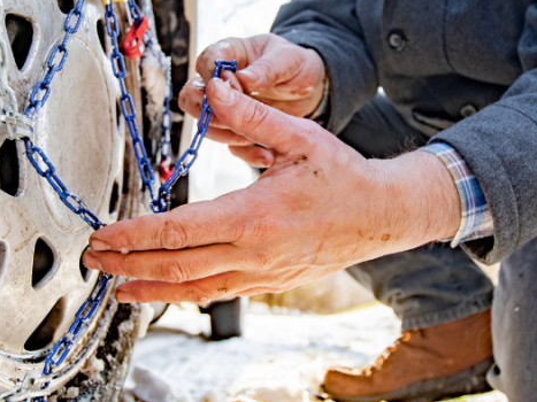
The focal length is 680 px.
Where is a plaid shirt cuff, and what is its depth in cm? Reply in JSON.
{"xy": [467, 195], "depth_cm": 57.2}
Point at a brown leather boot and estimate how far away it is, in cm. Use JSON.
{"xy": [421, 366], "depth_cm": 82.9}
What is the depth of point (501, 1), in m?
0.77
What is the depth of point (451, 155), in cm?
57.8
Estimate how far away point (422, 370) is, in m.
0.83
